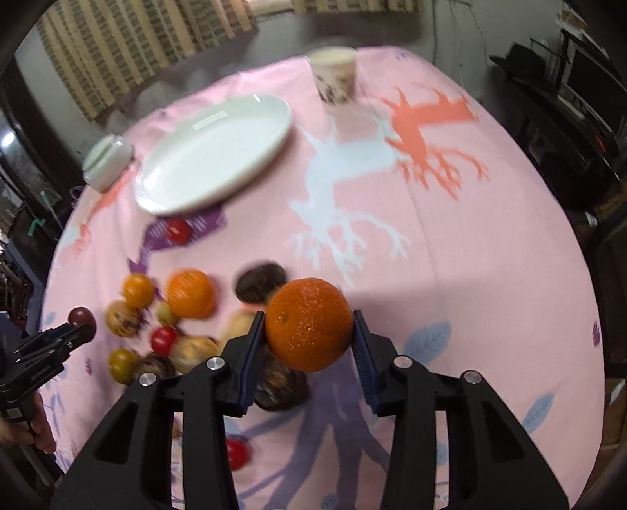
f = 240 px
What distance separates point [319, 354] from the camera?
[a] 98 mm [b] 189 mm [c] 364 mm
a

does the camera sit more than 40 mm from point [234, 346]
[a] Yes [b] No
a

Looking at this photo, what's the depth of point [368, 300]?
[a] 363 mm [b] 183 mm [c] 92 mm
b

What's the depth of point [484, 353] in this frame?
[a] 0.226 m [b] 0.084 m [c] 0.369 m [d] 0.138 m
d

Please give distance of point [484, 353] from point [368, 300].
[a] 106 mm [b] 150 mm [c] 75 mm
a

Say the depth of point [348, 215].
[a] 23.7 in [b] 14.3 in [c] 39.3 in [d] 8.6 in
d

